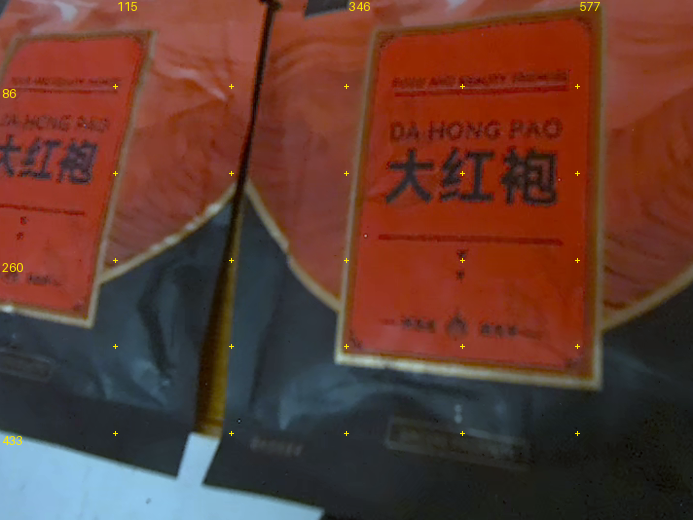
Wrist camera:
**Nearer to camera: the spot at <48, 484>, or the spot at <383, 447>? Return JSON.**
{"result": "spot at <383, 447>"}

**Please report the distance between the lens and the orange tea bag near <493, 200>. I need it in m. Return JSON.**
{"result_m": 0.094}

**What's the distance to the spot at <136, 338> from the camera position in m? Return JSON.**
{"result_m": 0.119}

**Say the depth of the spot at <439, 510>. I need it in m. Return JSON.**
{"result_m": 0.094}

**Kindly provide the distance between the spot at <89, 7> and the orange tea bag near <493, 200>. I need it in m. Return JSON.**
{"result_m": 0.092}

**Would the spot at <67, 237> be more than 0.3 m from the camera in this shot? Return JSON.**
{"result": false}

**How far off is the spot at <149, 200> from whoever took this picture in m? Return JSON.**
{"result_m": 0.121}

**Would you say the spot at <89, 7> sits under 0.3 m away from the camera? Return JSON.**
{"result": true}

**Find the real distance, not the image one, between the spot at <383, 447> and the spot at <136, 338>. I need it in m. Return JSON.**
{"result_m": 0.047}

